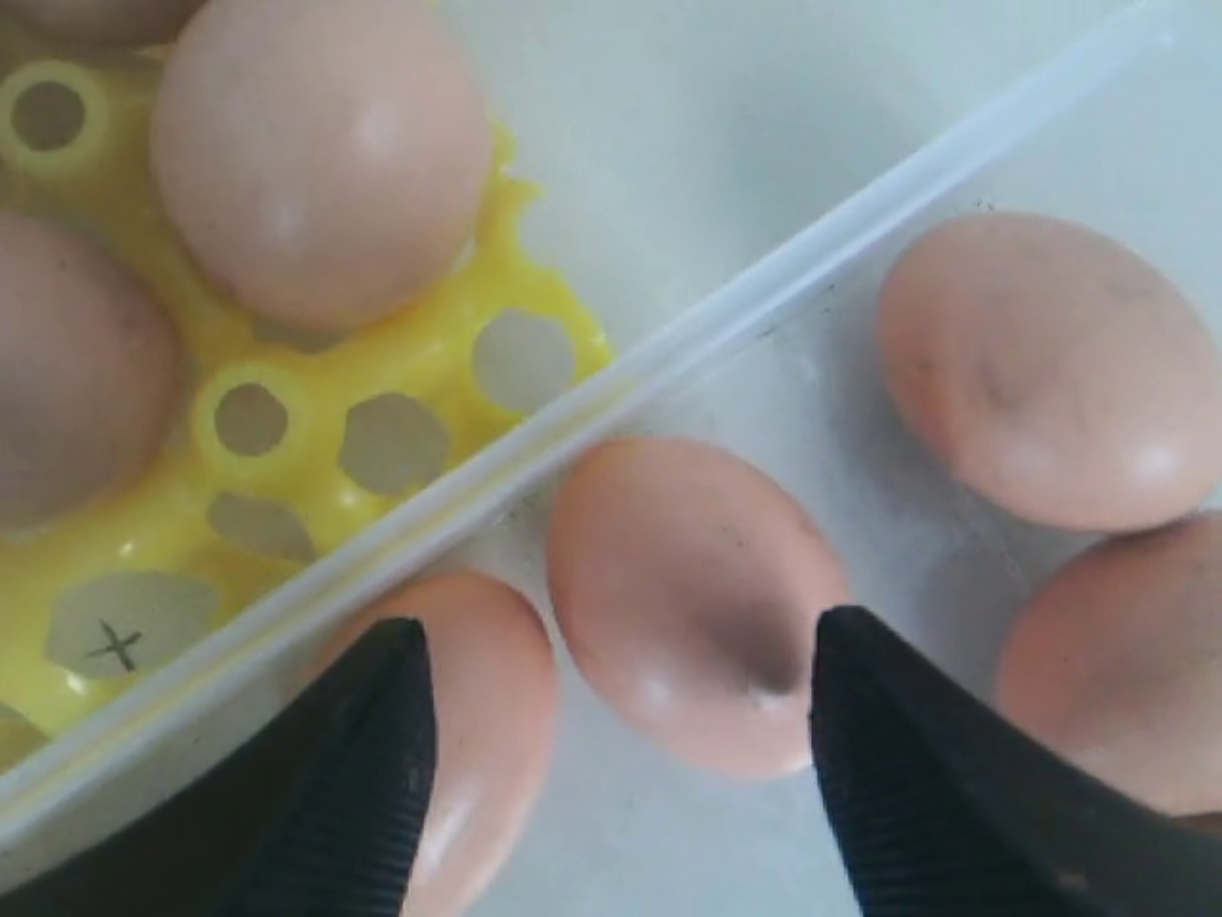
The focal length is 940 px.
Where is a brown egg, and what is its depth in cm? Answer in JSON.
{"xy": [1054, 367], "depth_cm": 13.5}
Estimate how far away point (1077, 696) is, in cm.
13.7
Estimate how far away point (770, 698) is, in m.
0.124
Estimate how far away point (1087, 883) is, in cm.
6.2
